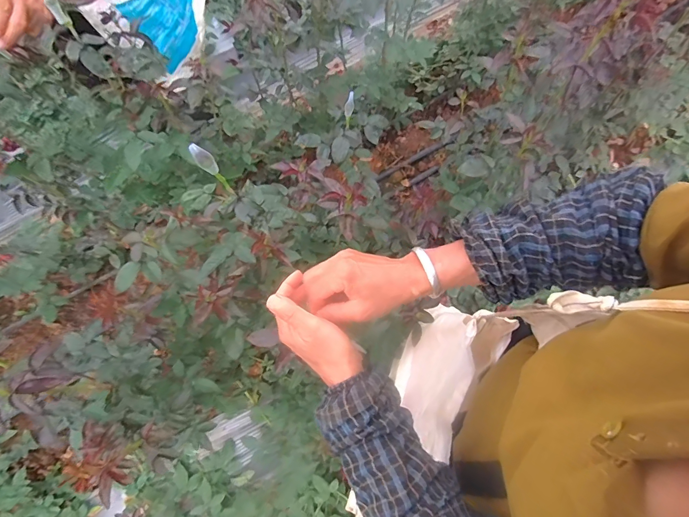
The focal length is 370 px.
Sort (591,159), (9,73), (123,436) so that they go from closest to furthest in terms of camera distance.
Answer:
(123,436) < (9,73) < (591,159)

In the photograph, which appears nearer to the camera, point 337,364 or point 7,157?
point 337,364

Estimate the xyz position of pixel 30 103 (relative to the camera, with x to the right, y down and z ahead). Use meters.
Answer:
(-0.589, -0.291, 0.692)

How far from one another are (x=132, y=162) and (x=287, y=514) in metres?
0.989

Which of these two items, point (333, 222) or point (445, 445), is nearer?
point (445, 445)

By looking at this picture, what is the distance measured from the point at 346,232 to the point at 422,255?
9.96 inches

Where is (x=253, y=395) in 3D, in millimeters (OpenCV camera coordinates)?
(-244, 367, 992)

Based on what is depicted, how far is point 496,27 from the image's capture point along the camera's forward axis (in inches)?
39.76

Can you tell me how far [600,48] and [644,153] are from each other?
74.7cm

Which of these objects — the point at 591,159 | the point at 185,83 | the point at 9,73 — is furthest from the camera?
the point at 591,159

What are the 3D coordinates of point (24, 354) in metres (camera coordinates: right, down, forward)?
(-0.944, 0.284, 1.089)

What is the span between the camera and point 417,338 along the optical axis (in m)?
0.661

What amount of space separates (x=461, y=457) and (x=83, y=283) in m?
1.248

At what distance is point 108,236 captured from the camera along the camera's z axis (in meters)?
1.138

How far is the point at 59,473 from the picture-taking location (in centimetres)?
101.4

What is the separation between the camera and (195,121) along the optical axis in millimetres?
857

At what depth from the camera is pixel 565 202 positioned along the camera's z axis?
343mm

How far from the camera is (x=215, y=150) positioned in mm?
866

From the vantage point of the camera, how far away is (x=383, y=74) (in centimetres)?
93.5

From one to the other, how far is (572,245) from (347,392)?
0.238m

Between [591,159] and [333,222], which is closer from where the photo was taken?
[333,222]

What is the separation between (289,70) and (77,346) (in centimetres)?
76.4

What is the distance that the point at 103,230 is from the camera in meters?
1.124
